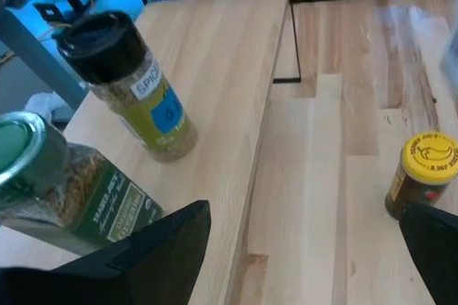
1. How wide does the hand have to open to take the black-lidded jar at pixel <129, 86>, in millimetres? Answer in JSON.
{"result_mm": 41}
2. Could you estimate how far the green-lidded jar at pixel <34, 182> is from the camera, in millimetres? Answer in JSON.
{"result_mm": 120}
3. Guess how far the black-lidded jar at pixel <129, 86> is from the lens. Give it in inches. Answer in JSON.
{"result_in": 7.2}
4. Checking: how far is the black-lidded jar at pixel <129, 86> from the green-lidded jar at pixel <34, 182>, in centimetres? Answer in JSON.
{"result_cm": 8.6}
